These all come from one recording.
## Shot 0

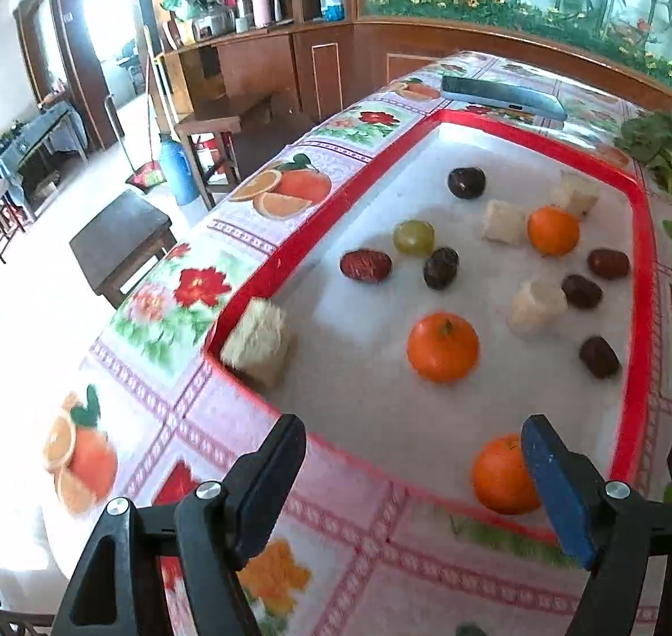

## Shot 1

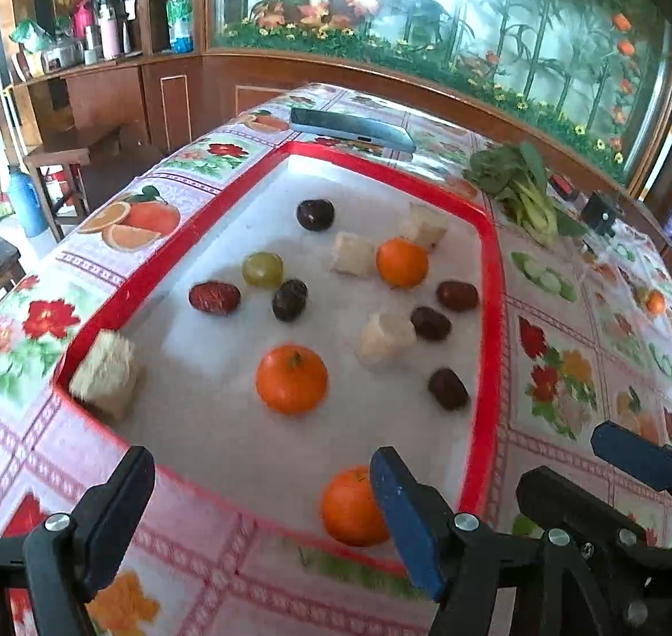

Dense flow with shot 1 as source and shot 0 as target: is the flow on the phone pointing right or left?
right
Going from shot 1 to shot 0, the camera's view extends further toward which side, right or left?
left
